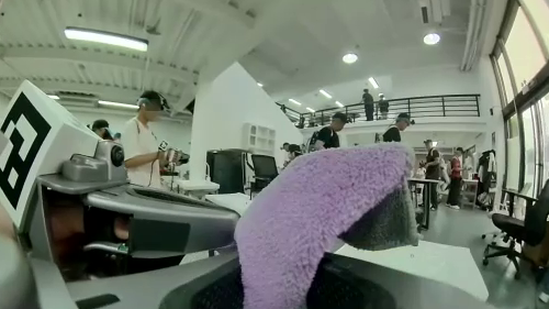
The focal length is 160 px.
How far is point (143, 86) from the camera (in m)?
2.937
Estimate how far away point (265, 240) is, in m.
0.072
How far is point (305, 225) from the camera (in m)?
0.067
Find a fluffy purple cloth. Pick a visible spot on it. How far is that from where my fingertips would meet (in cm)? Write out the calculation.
Where the fingertips would meet: at (273, 245), depth ≈ 10.7 cm
Fluffy purple cloth: at (284, 234), depth ≈ 6.9 cm
Forward = object depth - fingertip depth = 6.9 - 10.7 = -3.8 cm
Right of the fingertips ≈ 0.8 cm
Down from the fingertips ≈ -2.4 cm
Total distance = sqrt(forward^2 + right^2 + down^2) = sqrt((-3.8)^2 + 0.8^2 + (-2.4)^2) = 4.6 cm
